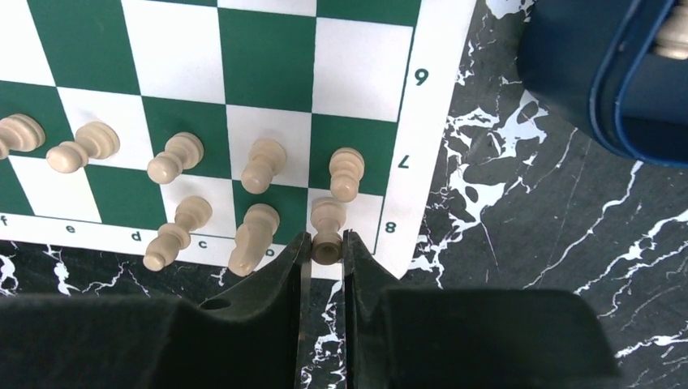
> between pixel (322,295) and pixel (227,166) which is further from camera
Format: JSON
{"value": "pixel (322,295)"}
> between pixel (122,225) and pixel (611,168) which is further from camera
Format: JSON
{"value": "pixel (122,225)"}
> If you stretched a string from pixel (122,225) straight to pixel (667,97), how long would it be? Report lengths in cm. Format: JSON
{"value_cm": 25.7}
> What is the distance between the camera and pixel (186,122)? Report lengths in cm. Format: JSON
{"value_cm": 15.5}
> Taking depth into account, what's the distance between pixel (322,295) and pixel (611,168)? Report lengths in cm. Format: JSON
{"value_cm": 15.9}
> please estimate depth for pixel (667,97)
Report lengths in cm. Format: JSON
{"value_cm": 13.6}
